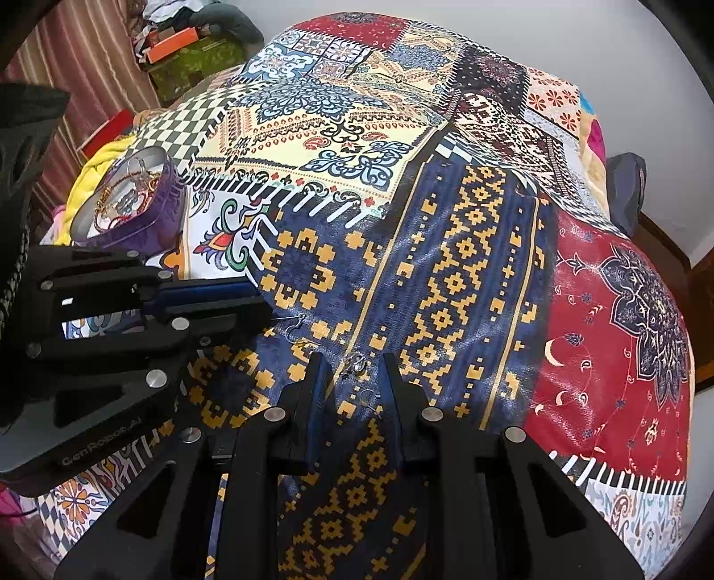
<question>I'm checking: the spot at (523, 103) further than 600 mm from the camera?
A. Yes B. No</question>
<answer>B</answer>
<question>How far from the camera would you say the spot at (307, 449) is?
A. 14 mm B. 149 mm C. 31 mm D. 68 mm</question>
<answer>D</answer>
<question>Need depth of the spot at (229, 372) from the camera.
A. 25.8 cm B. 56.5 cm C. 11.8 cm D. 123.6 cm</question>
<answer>C</answer>
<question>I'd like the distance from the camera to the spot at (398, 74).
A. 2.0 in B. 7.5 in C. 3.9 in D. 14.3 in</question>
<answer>D</answer>
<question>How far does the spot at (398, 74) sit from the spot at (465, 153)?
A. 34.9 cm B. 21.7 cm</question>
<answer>A</answer>
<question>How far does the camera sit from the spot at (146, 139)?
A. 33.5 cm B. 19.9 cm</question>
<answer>B</answer>
